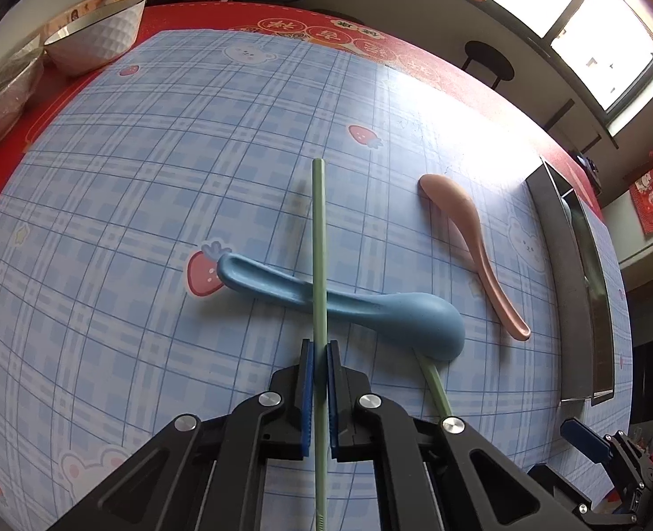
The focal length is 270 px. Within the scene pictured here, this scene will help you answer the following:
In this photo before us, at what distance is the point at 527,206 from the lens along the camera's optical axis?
0.247 metres

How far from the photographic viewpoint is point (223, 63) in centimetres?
20.8

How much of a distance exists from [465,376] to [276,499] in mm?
131

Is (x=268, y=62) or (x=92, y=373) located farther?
(x=268, y=62)

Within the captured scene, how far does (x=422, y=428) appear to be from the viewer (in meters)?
0.068

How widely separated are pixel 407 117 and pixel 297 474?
299 mm

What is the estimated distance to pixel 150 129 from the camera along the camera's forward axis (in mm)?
155

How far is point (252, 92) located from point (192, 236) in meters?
0.146

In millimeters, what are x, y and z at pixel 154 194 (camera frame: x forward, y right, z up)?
(138, -104, 44)

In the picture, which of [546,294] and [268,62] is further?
[268,62]

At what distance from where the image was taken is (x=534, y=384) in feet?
0.522

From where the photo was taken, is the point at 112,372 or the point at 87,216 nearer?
the point at 112,372

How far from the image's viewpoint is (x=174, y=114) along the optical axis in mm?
166

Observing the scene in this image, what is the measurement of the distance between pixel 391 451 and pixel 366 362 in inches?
3.18

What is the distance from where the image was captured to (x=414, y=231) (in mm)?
177

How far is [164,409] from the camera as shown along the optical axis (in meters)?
0.098

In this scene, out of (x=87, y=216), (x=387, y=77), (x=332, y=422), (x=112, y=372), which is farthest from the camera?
(x=387, y=77)

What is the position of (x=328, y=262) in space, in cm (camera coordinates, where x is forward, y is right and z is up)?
(15.0, 0.1, 0.2)

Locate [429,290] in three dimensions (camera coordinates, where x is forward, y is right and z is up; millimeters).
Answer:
(161, 64, -15)

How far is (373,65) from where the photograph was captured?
0.906ft

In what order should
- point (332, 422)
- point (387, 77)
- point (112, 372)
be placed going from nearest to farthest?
point (332, 422), point (112, 372), point (387, 77)

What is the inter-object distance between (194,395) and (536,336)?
0.253 m

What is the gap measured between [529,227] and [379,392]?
241 millimetres
